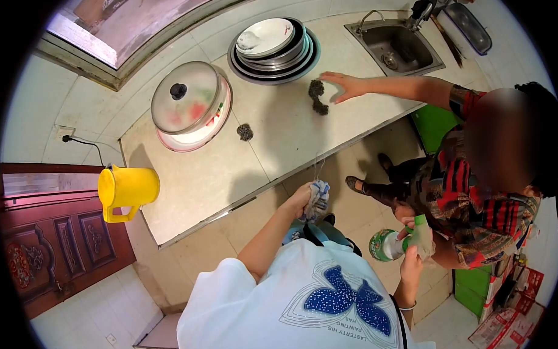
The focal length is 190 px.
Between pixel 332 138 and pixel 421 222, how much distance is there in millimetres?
453

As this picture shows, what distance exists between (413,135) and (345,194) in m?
0.86

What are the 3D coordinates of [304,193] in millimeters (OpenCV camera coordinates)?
(67, 50, 482)

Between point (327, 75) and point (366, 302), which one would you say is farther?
point (327, 75)

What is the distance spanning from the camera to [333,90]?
25.33 inches

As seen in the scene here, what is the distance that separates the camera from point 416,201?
620mm

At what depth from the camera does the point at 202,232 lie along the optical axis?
145.5 cm

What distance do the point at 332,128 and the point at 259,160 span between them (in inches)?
11.00

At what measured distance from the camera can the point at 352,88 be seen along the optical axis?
507mm

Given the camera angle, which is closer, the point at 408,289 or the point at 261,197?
the point at 408,289

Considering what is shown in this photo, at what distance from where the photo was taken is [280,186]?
4.675 feet

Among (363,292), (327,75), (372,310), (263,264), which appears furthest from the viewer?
(327,75)

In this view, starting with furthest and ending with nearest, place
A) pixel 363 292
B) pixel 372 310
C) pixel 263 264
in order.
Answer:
pixel 263 264 → pixel 363 292 → pixel 372 310

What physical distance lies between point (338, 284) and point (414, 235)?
151 mm

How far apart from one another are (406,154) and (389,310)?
139.8 cm

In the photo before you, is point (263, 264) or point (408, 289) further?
point (263, 264)

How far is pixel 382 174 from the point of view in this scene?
1.29m

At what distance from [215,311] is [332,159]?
4.424 ft

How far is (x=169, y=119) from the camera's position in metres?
0.67

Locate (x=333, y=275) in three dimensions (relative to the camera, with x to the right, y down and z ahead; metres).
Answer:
(0.092, 0.171, 0.279)

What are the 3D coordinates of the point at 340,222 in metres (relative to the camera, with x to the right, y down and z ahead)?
(0.476, 0.369, 1.369)

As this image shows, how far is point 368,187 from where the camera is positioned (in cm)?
123.1

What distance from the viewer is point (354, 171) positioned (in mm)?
1368
